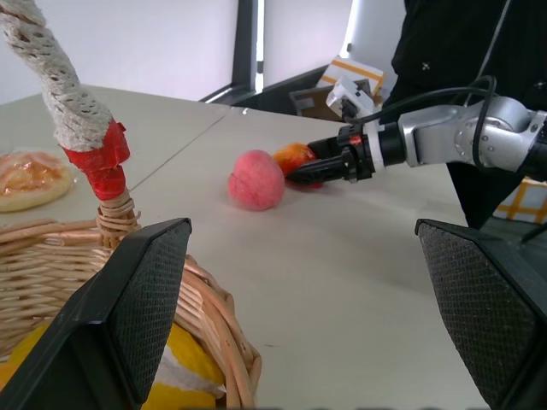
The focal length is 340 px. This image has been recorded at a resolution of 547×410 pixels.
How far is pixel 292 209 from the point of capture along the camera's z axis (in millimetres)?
380

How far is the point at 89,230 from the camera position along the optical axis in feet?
0.566

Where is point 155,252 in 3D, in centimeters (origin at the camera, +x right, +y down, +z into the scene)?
(-2.7, 1.0, 7.7)

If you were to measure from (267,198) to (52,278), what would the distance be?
0.697 ft

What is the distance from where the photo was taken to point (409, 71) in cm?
77.3

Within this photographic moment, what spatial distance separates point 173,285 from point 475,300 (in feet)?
0.235

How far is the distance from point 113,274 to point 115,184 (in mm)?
98

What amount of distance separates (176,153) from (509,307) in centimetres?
47.5

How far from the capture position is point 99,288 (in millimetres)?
64

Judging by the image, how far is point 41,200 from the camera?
351 millimetres

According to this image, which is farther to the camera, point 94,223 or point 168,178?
point 168,178

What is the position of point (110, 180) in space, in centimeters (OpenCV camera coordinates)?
(-7.2, -1.2, 14.9)

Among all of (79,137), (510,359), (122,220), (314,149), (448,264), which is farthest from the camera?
(314,149)

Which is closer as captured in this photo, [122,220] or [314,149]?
[122,220]

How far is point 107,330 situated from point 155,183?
1.236 ft

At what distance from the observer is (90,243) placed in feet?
0.582

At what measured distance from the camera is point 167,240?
3.32 inches

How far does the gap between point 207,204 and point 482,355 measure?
1.092ft

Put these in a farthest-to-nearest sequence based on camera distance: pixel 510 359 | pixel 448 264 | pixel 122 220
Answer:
pixel 122 220 > pixel 448 264 > pixel 510 359

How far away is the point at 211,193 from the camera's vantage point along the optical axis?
0.401 metres

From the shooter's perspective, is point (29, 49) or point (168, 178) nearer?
point (29, 49)

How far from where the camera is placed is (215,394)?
0.165 metres

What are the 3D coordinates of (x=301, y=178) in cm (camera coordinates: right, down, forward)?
(3.2, -3.3, 39.7)
